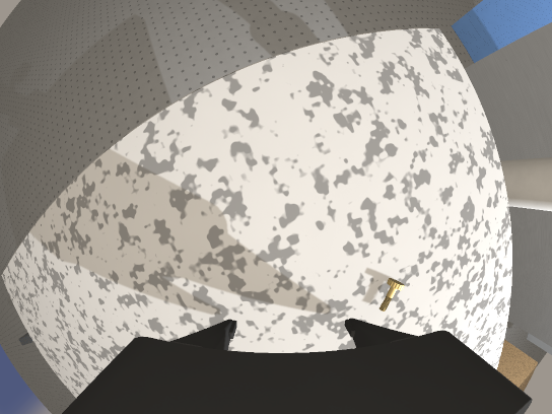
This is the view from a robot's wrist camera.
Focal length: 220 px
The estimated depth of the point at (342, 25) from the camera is 70.8 centimetres.
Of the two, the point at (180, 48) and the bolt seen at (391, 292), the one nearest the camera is the bolt seen at (391, 292).
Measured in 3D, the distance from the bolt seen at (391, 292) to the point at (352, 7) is 118.1 centimetres.
